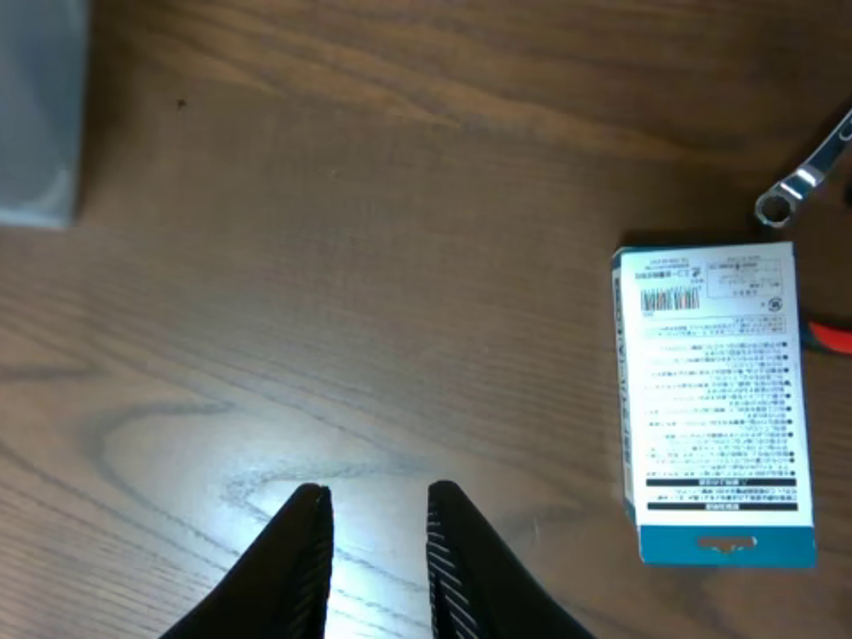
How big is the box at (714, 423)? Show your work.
True size ≈ 14.6 cm
Endpoints: (704, 248), (722, 563)
Apparent size = √((722 - 704)² + (563 - 248)²) = 316 px
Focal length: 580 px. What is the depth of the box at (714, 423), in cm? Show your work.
Distance = focal length × true size / apparent size = 580 × 14.6 / 316 = 26.8 cm
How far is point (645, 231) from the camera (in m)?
0.29
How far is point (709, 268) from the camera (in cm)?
26.8
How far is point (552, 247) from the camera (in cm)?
30.0
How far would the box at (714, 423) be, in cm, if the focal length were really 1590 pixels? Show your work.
Distance = focal length × true size / apparent size = 1590 × 14.6 / 316 = 73.5 cm
